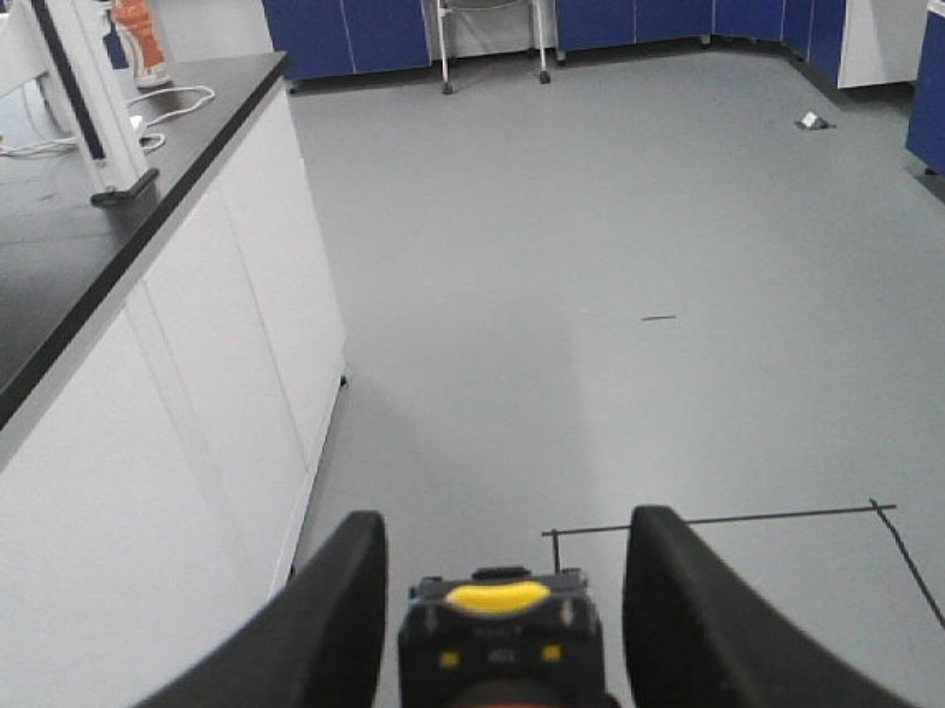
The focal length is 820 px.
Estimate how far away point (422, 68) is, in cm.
431.3
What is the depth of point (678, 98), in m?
3.631
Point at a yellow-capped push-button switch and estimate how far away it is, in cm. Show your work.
Position in the image: (504, 598)
Edge pixels: (448, 602), (545, 596)
Size in the image = √((545 − 448)² + (602 − 596)²) = 97 px
Physical size ≈ 1.4 cm
Distance from the camera = focal length × physical size ÷ size in the image = 820 × 1.4 ÷ 97 = 11.8 cm
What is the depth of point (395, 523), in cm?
159.8
